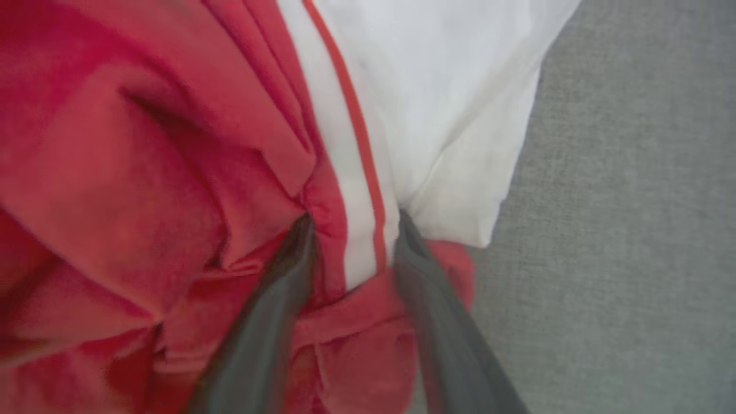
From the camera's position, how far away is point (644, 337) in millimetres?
84

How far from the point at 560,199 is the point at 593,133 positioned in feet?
0.079

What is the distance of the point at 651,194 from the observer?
0.279ft

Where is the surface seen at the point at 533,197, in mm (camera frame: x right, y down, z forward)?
(53, 0, 88)

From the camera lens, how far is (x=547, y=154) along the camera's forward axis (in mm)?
89

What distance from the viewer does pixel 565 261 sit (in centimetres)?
8.7

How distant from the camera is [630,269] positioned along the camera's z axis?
85 mm

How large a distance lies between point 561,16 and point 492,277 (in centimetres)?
8.7

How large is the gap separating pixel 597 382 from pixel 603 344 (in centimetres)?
1.3

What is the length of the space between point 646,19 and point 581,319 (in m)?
0.102

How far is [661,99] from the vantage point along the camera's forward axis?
8.6 centimetres

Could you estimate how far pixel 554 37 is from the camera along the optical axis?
0.088m

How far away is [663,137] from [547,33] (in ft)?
0.164

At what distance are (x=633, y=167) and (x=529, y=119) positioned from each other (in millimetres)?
36

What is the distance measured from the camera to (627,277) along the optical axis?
0.279 feet

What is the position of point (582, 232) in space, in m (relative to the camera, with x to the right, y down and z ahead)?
(0.068, 0.011, 0.087)

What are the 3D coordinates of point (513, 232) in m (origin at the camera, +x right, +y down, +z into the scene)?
(0.046, 0.011, 0.089)

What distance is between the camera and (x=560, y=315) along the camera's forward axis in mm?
87
